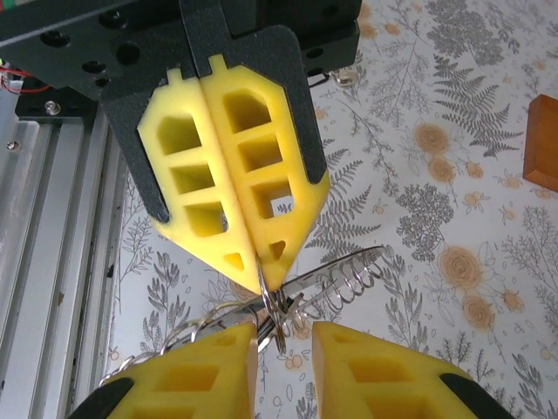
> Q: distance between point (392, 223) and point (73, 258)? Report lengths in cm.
Best guess: 28.9 cm.
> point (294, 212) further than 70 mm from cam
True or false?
True
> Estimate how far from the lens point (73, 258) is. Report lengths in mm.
Depth: 285 mm.
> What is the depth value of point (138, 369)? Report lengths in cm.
Point (138, 369) sits about 6.8 cm away.
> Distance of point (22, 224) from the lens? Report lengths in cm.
Somewhere near 28.9 cm.
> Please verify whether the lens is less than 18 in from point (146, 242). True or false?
True
